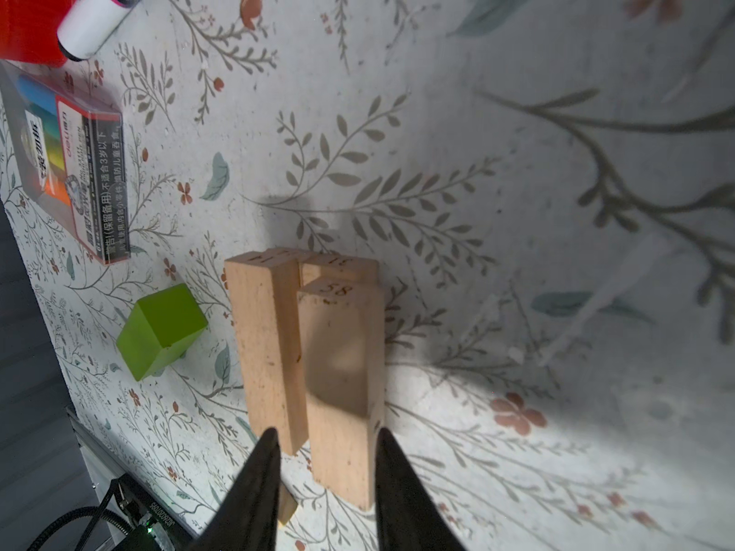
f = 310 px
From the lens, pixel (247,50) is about 11 cm away.
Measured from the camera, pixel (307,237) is 12 cm away.
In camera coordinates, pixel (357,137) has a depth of 10 cm.
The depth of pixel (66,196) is 19 cm.
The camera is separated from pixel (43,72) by 19 cm.
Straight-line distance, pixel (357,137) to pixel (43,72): 26 cm.
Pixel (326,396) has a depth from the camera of 10 cm.
